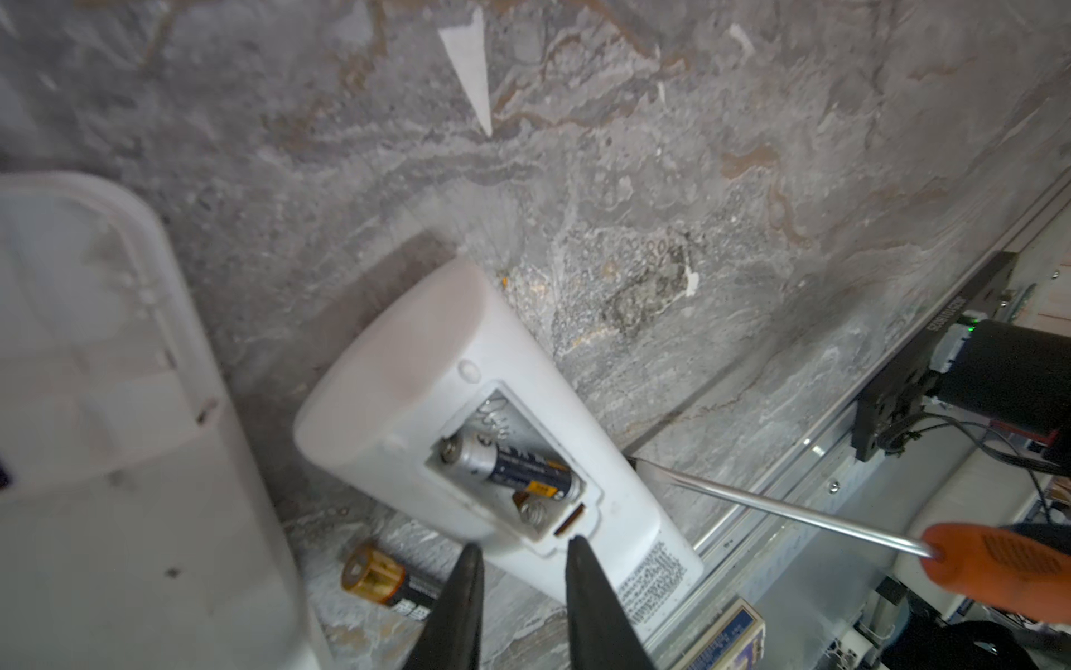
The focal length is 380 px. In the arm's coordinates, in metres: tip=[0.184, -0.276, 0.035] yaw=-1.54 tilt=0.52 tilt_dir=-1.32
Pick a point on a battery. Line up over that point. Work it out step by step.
Battery: at (377, 578)
Going straight down, the gripper lands at: (510, 547)
Offset right in the picture ≈ -0.032 m
Offset up in the picture ≈ -0.005 m
Picture right, in the arm's axes = (cos(yaw), sin(yaw)) = (cos(-1.54), sin(-1.54)) = (0.031, -1.000)
Picture up, in the arm's axes = (-sin(yaw), cos(yaw)) = (1.000, 0.031)
Move = offset right × picture right + offset up × picture up = -0.032 × (0.031, -1.000) + (-0.005) × (1.000, 0.031) = (-0.006, 0.032) m
New position = tip + move = (0.184, -0.276) + (-0.006, 0.032) = (0.178, -0.244) m
Length of the move = √((-0.006)² + 0.032²) = 0.033 m
Already lined up (within 0.02 m)? 0.033 ≥ 0.02, so no
